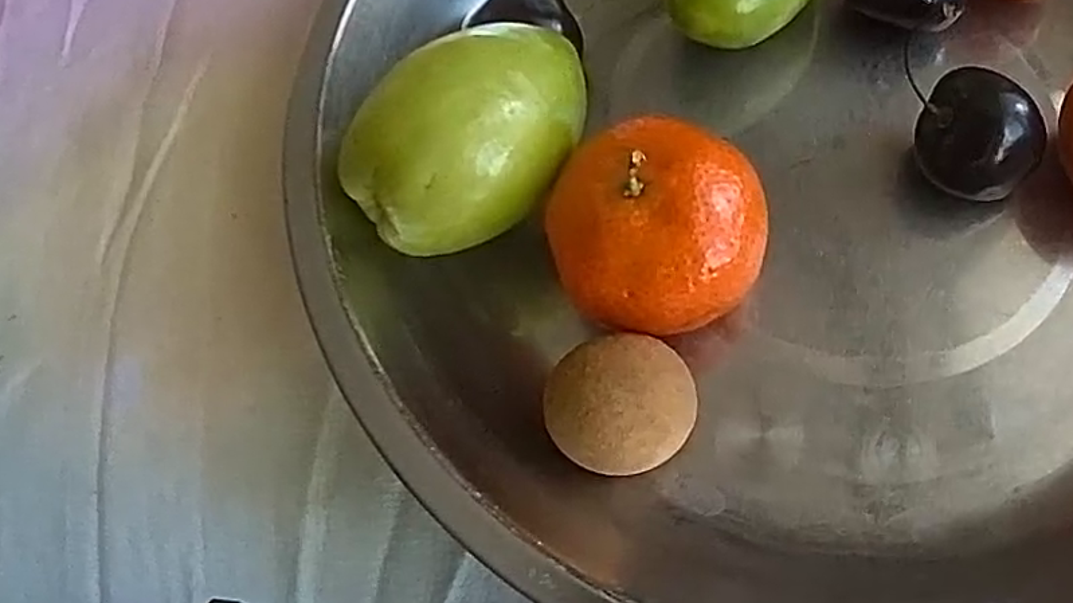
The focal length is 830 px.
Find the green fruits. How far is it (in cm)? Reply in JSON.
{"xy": [463, 136], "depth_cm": 14.0}
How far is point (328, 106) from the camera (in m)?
0.155
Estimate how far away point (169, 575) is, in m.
0.156
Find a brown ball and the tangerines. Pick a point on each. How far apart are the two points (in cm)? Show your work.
Brown ball: pixel (619, 402), depth ≈ 14.4 cm
Tangerines: pixel (656, 220), depth ≈ 13.8 cm
Offset in the image plane ≈ 3.2 cm
Depth offset = 14.4 - 13.8 = 0.6 cm
Straight-line distance = √(offset in the image plane² + depth offset²) = √(3.2² + 0.6²) = 3.3 cm
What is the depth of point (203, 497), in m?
0.160
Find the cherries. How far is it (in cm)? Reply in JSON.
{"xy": [979, 133], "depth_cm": 15.1}
